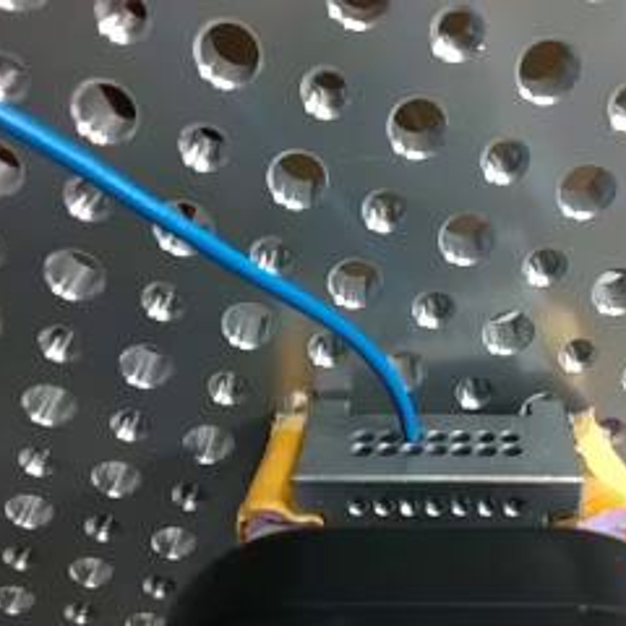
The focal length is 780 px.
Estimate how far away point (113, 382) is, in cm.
14.0
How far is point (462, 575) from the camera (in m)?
0.08
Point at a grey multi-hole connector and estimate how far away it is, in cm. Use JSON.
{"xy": [489, 473], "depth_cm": 10.5}
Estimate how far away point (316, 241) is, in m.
0.13
